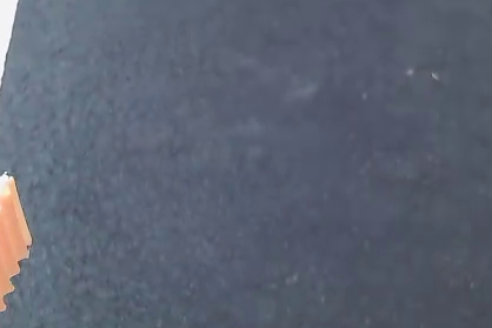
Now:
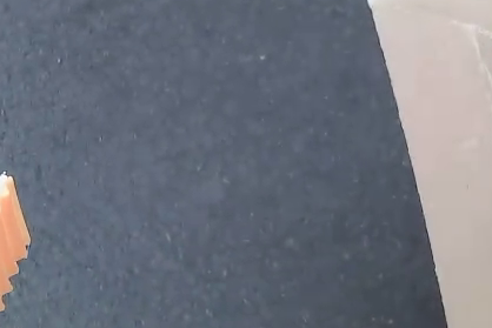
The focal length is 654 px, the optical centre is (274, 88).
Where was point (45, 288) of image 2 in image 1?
[404, 16]
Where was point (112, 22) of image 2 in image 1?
out of view
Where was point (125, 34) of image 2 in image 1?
out of view
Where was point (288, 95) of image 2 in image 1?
out of view
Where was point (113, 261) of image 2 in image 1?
[449, 6]
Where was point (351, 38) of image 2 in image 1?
out of view
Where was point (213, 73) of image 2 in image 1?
out of view
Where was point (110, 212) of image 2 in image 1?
out of view
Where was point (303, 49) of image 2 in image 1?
out of view
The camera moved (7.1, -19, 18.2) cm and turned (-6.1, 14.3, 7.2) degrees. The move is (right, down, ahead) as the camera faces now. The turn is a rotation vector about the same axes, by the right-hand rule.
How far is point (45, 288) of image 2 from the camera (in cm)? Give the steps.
In image 1: (404, 16)
Lens distortion: too large to triangulate
Depth by eye ≈ 26.0 cm
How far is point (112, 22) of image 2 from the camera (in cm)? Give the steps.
In image 1: out of view, so can't triangulate
Depth by eye ≈ 32.5 cm
